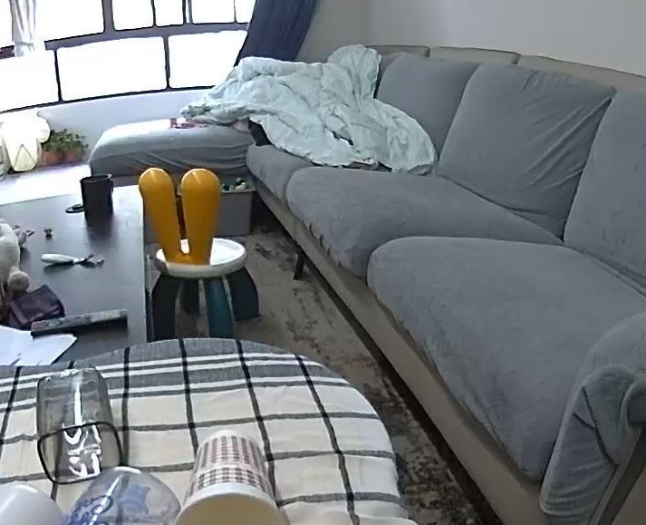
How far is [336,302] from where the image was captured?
186.9 centimetres

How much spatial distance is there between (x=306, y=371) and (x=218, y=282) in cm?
100.5

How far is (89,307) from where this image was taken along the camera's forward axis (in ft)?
2.921

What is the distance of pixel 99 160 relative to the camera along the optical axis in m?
2.419

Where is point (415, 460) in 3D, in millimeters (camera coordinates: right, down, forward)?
(212, 415, 1155)

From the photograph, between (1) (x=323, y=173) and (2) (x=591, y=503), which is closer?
(2) (x=591, y=503)

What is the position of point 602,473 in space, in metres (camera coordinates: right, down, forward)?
(0.346, 0.222, 0.575)

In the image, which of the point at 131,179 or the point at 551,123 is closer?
the point at 551,123

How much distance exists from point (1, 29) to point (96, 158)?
95.21 inches

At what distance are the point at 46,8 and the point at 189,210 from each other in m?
3.646

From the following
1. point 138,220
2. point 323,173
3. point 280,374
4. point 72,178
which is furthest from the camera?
point 72,178

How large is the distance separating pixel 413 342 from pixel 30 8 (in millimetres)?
4062

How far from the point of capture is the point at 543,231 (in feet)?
4.974

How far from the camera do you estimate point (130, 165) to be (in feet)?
8.074

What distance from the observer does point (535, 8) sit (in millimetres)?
1850

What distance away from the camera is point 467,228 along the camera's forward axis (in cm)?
142.3

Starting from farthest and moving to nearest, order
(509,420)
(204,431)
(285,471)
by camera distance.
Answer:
(509,420) > (204,431) > (285,471)

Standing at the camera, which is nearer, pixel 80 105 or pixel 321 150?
pixel 321 150

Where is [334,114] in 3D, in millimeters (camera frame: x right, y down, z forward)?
(66, -600, 2221)

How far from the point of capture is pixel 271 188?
2112mm

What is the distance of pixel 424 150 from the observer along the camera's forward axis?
2.078 m

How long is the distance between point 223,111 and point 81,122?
2.343m

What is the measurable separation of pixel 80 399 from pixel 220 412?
0.137 meters
